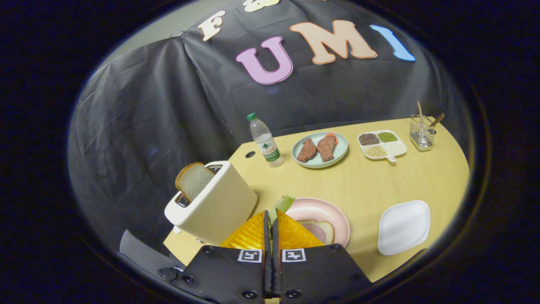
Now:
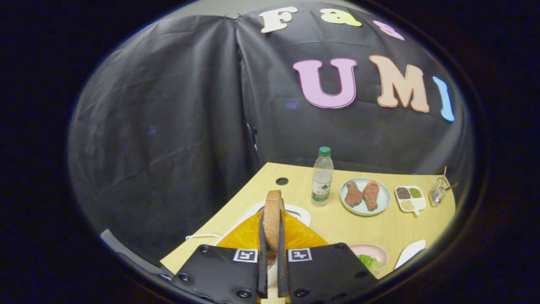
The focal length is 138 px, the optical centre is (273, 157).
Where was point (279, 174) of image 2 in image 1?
[249, 150]
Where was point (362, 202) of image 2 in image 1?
[317, 155]
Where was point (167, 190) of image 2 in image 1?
[168, 185]
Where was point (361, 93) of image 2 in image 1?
[297, 61]
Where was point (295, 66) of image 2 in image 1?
[237, 58]
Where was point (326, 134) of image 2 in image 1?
[283, 104]
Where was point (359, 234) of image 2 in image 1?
[311, 187]
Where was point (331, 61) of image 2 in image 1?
[262, 44]
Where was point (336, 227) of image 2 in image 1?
[287, 182]
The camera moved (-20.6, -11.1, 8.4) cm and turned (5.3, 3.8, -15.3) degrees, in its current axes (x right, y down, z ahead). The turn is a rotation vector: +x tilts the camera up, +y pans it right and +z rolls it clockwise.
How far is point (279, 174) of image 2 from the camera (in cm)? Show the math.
Match in image 1: (249, 150)
Lens distortion: small
With the camera's turn undone = (249, 150) rotated by (-5.3, -3.8, 15.3) degrees = (241, 155)
Disparity in x = 241 − 279 = -38 px
Pixels from centre = 241 − 273 = -32 px
Depth = (focal length × move right − pixels from centre × move ahead) ÷ disparity = (138 × (-20.6) − (-32) × 8.4) ÷ (-38) = (-2842.8 − (-268.8)) ÷ (-38) = -2574 ÷ (-38) = 67.7 cm
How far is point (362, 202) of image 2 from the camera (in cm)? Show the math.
Match in image 1: (317, 155)
Lens distortion: too large to triangulate
Estimated depth ≈ 40.7 cm
